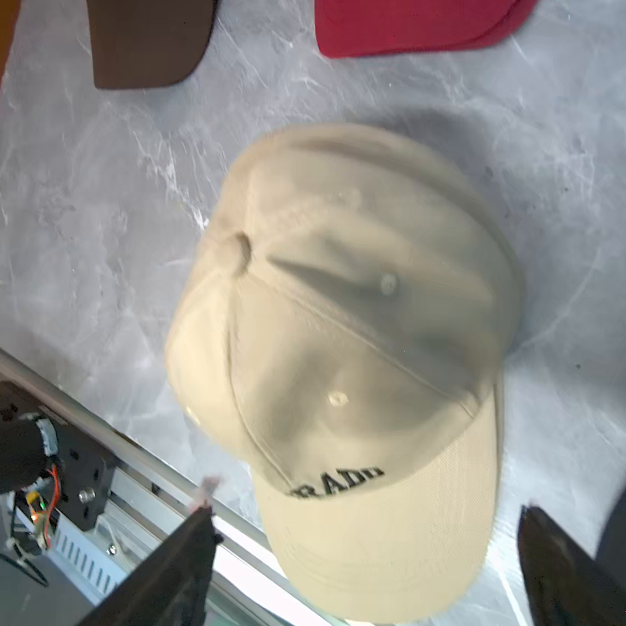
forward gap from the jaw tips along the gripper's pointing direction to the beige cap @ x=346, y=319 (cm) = 5.9
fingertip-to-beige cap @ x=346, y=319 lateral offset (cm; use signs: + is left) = +0.8
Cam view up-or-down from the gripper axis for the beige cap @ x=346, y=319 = up
